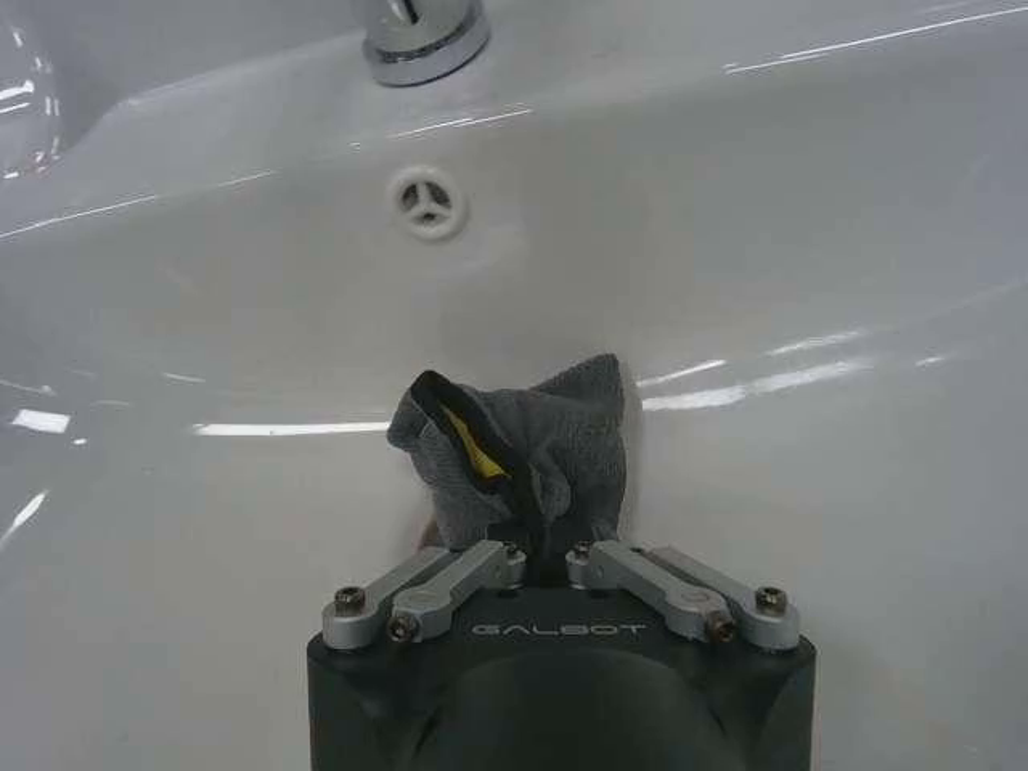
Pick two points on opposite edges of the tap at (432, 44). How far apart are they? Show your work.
Real size ≈ 4.8 cm
Opposite edges: (363, 44), (485, 44)
Apparent size = 485 - 363 = 122 px
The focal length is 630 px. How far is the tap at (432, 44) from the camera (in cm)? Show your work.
Depth = focal length · real size / apparent size = 630 · 4.8 / 122 = 24.8 cm
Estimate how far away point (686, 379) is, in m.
0.245
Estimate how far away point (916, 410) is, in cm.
21.3
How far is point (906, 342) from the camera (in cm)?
21.9
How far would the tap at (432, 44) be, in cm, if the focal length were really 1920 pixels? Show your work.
Depth = focal length · real size / apparent size = 1920 · 4.8 / 122 = 75.5 cm
